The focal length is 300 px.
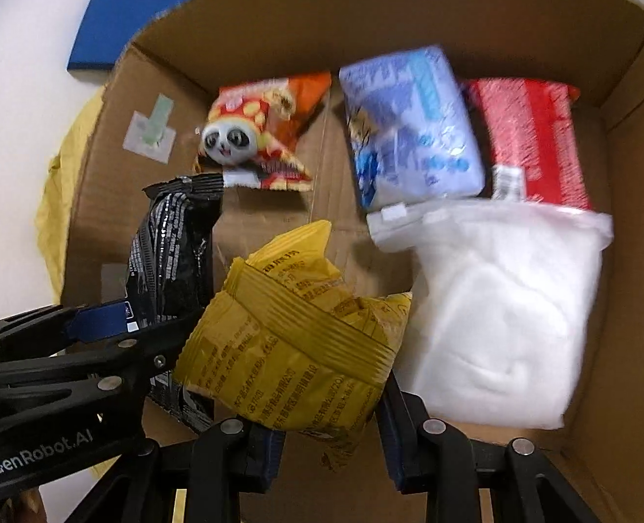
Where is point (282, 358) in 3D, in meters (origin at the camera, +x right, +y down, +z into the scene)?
(-0.011, 0.026, 0.078)

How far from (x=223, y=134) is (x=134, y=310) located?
0.349ft

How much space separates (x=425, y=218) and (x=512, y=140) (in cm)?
6.7

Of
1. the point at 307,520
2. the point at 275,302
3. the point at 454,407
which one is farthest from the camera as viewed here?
the point at 307,520

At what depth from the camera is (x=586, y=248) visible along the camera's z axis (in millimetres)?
94

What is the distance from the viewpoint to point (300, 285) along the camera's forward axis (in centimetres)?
8.7

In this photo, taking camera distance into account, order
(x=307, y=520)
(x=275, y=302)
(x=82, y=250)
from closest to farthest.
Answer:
1. (x=275, y=302)
2. (x=82, y=250)
3. (x=307, y=520)

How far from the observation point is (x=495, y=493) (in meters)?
0.053

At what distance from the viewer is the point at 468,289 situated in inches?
4.18

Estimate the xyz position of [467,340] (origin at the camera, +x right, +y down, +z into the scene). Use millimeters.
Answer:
(56, 30, 104)

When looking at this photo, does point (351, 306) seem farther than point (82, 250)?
No

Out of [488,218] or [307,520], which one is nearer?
[488,218]

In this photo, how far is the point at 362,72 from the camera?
5.97 inches

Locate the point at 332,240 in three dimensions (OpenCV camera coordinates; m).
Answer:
(0.007, -0.013, 0.191)

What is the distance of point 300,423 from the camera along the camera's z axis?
7.8 centimetres

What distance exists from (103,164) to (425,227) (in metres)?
0.208

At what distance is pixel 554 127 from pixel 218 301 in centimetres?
17.5

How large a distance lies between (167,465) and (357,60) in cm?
23.3

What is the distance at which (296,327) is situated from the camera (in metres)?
0.080

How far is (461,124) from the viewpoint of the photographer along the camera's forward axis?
13.1 centimetres

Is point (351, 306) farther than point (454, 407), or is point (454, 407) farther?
point (454, 407)

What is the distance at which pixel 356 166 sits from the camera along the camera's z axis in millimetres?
181

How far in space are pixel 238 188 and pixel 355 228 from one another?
9.7cm
